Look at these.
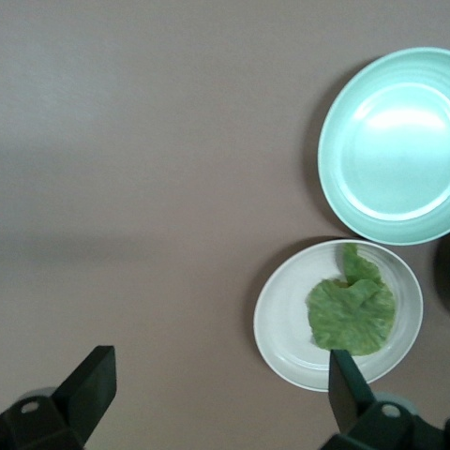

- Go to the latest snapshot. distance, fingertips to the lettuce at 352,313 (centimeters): 30.2
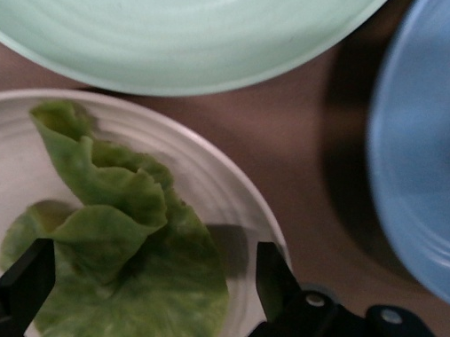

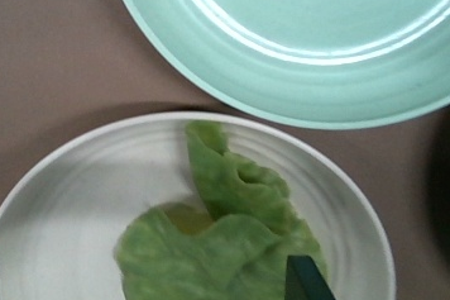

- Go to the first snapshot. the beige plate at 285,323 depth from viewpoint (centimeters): 44.0
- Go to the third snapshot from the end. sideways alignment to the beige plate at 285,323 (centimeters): right by 5.8
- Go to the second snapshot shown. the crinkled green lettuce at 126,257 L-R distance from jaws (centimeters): left by 1.1
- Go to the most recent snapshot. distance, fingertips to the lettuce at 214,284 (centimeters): 9.0
